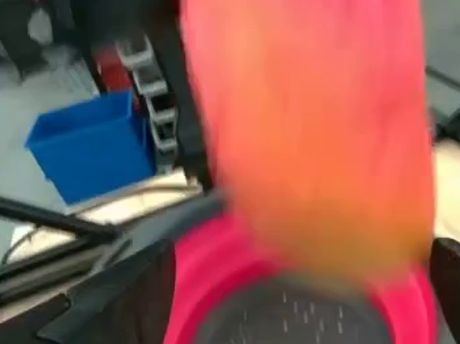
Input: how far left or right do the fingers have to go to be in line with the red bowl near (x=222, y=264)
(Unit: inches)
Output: Left 1.6 inches.
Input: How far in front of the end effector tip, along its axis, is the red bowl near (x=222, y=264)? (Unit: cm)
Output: ~17.2 centimeters.
